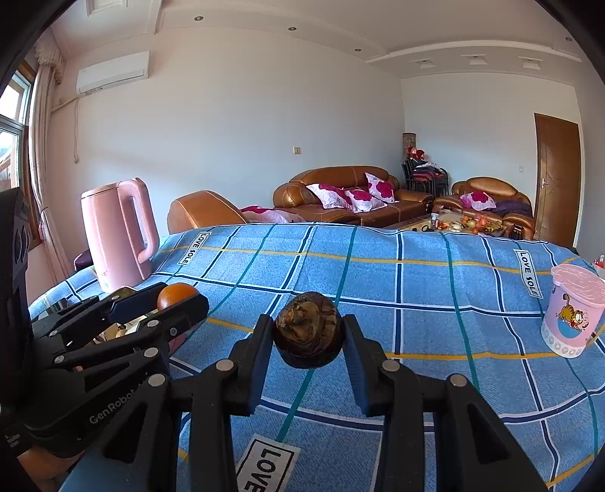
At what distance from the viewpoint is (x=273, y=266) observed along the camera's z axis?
0.36 m

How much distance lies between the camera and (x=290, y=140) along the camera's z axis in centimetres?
252.8

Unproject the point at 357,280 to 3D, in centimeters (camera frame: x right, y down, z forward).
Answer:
(7.2, 2.7, 31.3)

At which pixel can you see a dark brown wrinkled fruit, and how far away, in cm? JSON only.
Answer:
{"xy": [309, 333], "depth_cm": 10.4}

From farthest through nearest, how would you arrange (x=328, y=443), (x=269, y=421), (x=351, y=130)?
(x=351, y=130), (x=269, y=421), (x=328, y=443)

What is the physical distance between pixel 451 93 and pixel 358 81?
5.613 ft

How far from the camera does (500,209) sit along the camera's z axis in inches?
86.12

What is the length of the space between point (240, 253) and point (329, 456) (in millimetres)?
347

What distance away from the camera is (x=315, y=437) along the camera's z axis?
13.5 cm

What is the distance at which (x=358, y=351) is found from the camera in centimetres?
8.3

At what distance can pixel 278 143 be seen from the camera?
244.9cm

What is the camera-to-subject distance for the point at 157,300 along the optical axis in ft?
0.48

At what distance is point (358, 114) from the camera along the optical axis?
2.98 meters

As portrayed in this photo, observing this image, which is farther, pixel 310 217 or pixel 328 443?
pixel 310 217

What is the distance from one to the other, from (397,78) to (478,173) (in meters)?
2.41

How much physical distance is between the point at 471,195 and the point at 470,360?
332.4 centimetres

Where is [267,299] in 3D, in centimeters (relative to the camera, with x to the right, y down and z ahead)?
(-5.0, 5.2, 30.7)

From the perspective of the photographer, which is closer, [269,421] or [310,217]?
[269,421]

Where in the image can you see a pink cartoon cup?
(573,310)
